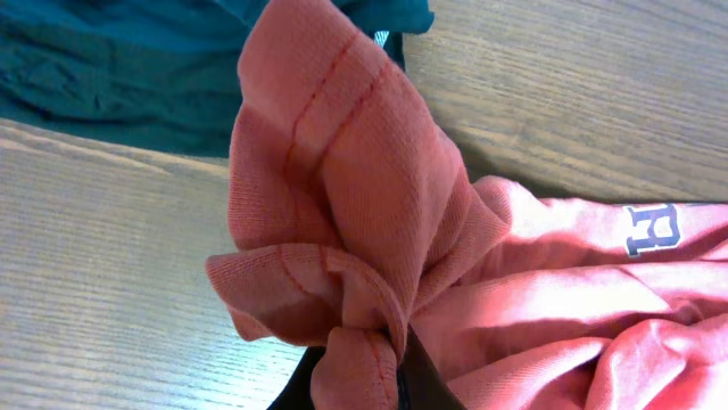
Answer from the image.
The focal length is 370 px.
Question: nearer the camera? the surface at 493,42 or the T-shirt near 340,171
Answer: The T-shirt near 340,171

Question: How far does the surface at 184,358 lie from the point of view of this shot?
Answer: About 0.215 m

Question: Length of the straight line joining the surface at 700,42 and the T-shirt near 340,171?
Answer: About 0.372 m

